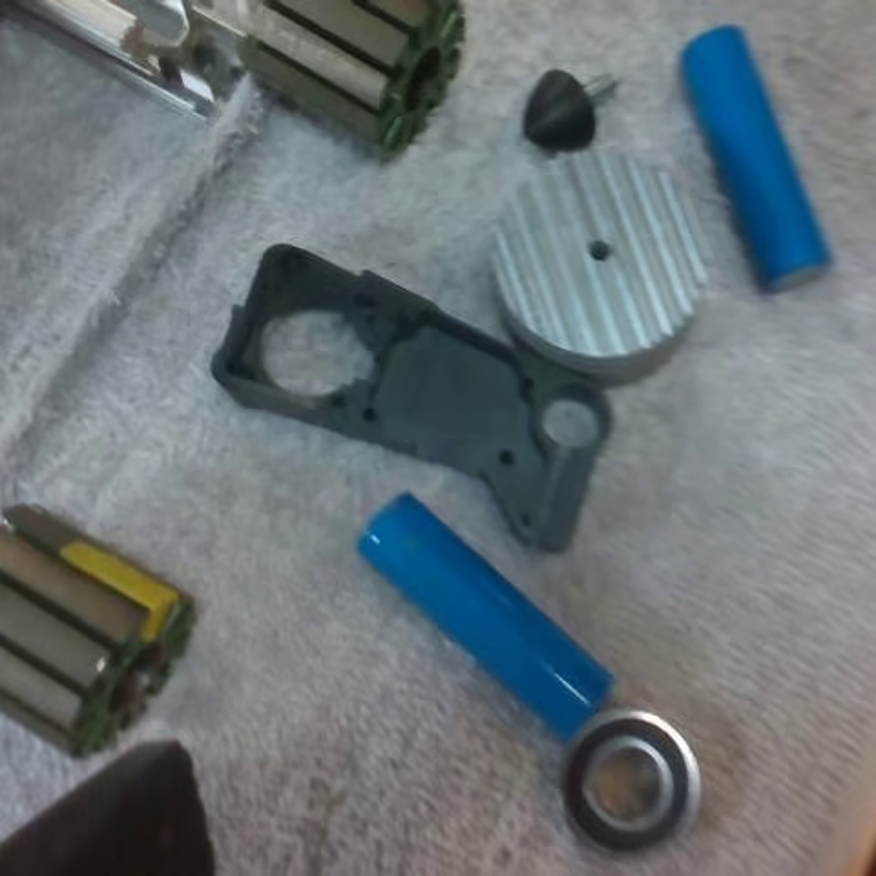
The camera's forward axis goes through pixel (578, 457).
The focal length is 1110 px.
Identify the blue cylinder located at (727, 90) and give its position relative to the camera as x, y, z in inches, using the axes x right, y down, z forward.
Answer: (1.4, -3.4, 10.4)
